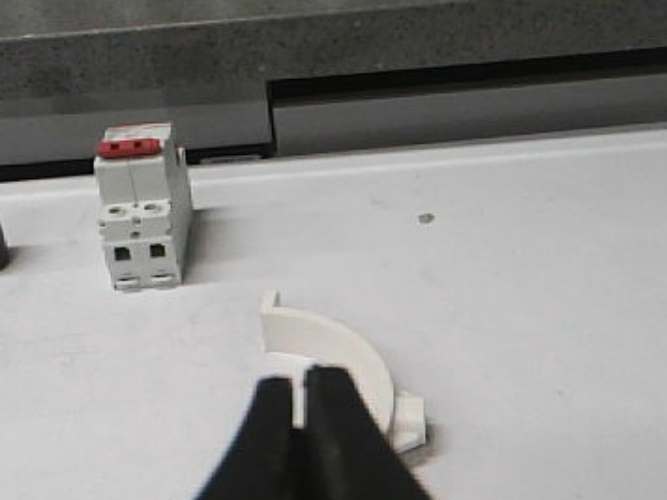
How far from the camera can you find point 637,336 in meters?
0.408

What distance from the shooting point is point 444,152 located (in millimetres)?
569

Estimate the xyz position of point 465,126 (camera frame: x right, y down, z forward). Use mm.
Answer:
(82, -77, 576)

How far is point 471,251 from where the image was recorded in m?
0.473

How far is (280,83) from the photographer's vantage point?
56.9 cm

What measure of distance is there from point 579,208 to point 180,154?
0.217m

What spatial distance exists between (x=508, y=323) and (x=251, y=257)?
140 millimetres

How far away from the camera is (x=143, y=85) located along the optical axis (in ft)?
1.772

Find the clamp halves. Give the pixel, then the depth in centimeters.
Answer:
(353, 345), 39.0 centimeters

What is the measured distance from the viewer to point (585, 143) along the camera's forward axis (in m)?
0.564

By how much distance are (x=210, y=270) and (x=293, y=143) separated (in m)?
0.133

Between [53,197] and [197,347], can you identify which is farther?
[53,197]

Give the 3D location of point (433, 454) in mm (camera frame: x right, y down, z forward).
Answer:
(38, 77, 358)

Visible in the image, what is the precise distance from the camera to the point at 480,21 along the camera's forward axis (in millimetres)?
525

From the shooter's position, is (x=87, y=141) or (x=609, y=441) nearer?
(x=609, y=441)

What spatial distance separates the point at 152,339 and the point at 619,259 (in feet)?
0.749

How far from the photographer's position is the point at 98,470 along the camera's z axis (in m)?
0.363

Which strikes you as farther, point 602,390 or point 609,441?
point 602,390
